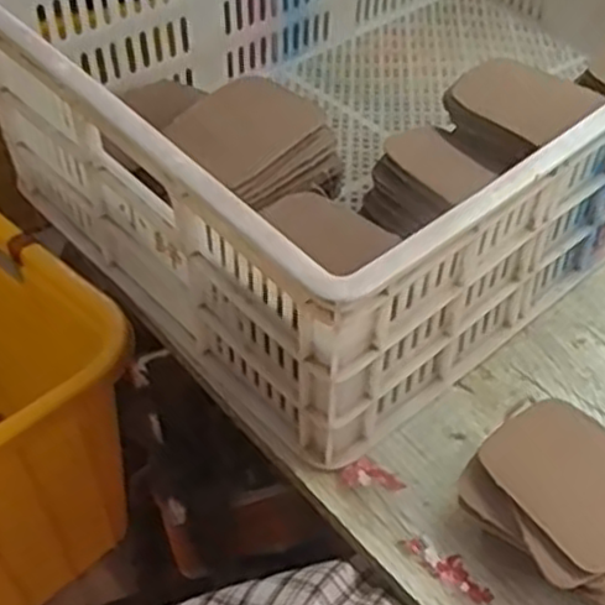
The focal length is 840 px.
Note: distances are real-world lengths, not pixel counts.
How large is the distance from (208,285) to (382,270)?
6.53 inches

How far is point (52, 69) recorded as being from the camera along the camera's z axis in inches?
23.36

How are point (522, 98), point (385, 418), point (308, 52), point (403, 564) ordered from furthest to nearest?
point (308, 52)
point (522, 98)
point (385, 418)
point (403, 564)

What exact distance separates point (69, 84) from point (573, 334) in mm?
416

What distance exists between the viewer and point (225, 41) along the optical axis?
868 millimetres

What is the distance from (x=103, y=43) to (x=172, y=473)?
486mm

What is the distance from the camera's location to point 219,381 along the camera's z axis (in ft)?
2.050

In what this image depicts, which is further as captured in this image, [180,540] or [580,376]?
[180,540]

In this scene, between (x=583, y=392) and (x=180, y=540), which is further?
(x=180, y=540)

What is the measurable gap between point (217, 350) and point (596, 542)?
30.3 cm

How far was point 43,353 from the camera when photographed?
1.461 meters

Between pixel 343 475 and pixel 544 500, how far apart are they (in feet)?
0.468

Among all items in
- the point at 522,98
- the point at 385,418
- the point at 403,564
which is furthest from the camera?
the point at 522,98

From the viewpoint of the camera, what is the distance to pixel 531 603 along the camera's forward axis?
508mm

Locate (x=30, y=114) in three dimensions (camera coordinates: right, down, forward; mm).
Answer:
(-212, -146, 702)

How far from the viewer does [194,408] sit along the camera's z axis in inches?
40.29

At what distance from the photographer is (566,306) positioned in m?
0.691

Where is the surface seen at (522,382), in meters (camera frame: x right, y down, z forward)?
(0.172, 0.063, 0.636)

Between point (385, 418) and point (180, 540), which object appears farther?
point (180, 540)

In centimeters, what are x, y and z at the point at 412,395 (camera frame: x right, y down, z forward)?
(8.2, 6.9, 61.2)

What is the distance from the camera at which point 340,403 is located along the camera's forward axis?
1.750ft

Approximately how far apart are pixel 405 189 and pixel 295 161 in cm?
8.5

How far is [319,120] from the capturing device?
0.643 m
